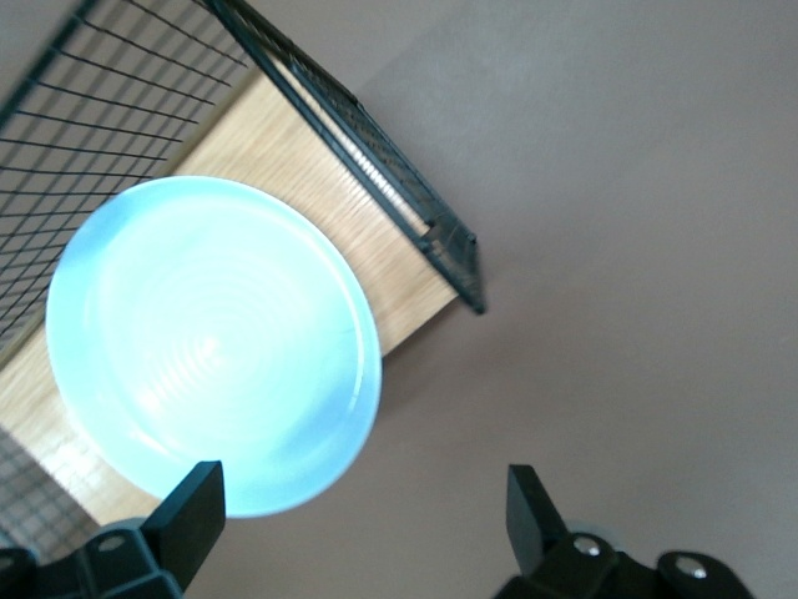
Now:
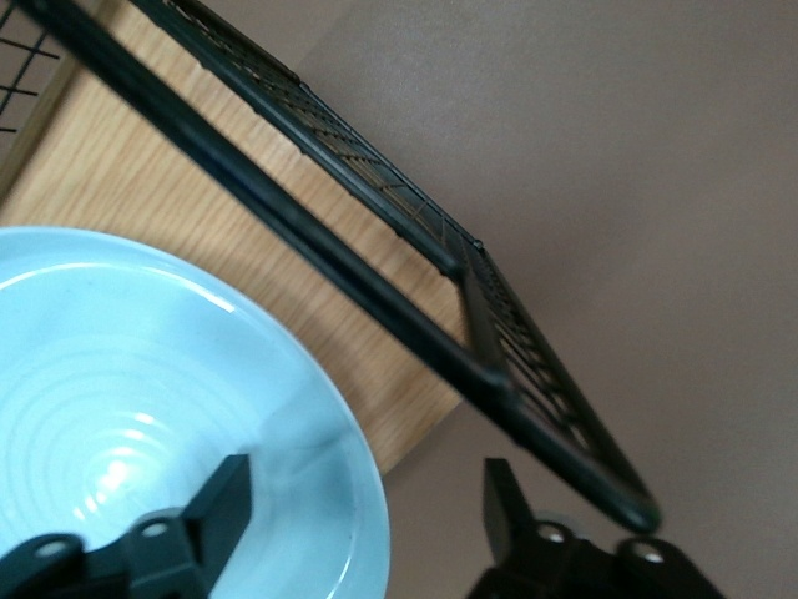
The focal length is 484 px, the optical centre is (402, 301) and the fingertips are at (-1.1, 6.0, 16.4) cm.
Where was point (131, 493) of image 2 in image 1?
[224, 349]
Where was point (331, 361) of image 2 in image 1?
[359, 279]
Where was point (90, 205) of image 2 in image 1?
[232, 169]
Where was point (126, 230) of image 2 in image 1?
[250, 186]
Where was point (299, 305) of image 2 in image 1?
[346, 242]
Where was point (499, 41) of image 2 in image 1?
[505, 90]
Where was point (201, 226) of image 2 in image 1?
[294, 189]
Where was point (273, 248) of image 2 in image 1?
[335, 208]
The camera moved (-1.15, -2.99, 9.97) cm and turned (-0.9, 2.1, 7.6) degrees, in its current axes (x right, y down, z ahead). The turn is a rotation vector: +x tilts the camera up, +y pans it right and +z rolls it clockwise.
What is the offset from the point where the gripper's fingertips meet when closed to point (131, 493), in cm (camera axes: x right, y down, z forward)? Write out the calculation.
Match in image 1: (224, 349)
Lens distortion: small
With the camera's turn undone = (224, 349) rotated by (0.9, -2.1, -7.6) degrees = (212, 367)
Disparity in y = 367 - 493 = -126 px
Pixels from centre = 367 - 301 = 66 px
Depth = (focal length * move down - pixels from centre * move ahead) / disparity = (484 * (-2.99) - 66 * 9.97) / (-126) = (-1447.16 - 658.02) / (-126) = -2105.18 / (-126) = 16.7 cm
Right of the camera: about -9.5 cm
Down from the camera: about 6.7 cm
From the fingertips = (right, down, depth) - fingertips = (-9.5, 6.7, 16.7) - (-1.1, 6.0, 16.4) = (-8.4, 0.7, 0.3) cm
Between the fingers? no
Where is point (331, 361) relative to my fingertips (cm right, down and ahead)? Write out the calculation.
Match in image 1: (359, 279)
Lens distortion: small
With the camera's turn undone = (359, 279) rotated by (0.9, -2.1, -7.6) degrees = (338, 278)
Disparity in y = 278 - 361 = -83 px
Pixels from centre = 278 - 301 = -23 px
Depth = (focal length * move down - pixels from centre * move ahead) / disparity = (484 * (-2.99) - (-23) * 9.97) / (-83) = (-1447.16 - (-229.31)) / (-83) = -1217.85 / (-83) = 14.7 cm
Right of the camera = (x - centre x) * depth / focal length = (331 - 402) * 14.7 / 484 = -2.2 cm
Down from the camera = (y - centre y) * depth / focal length = (361 - 301) * 14.7 / 484 = 1.8 cm
From the fingertips = (right, down, depth) - fingertips = (-2.2, 1.8, 14.7) - (-1.1, 6.0, 16.4) = (-1.1, -4.2, -1.7) cm
Between the fingers? no
